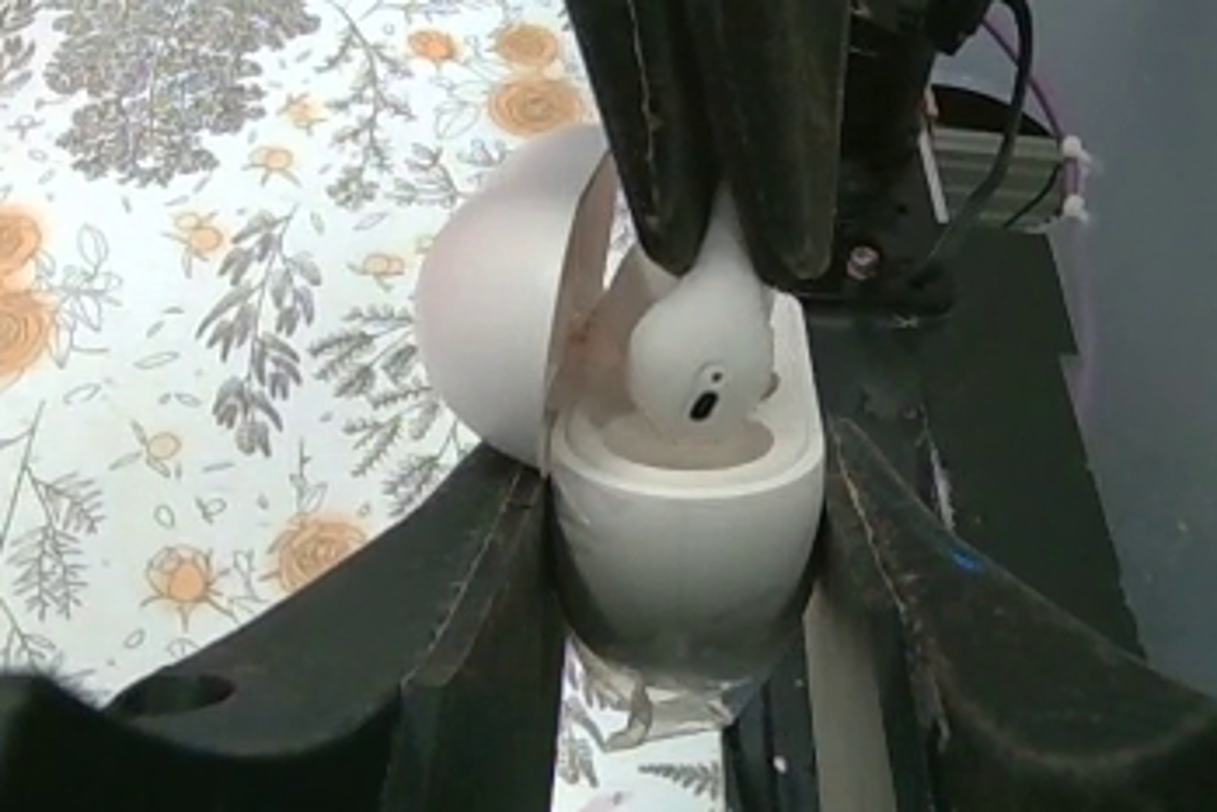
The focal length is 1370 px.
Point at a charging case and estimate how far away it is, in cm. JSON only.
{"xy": [685, 541], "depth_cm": 10.9}
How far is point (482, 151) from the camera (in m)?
0.528
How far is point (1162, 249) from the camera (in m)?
0.554
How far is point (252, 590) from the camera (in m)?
0.384
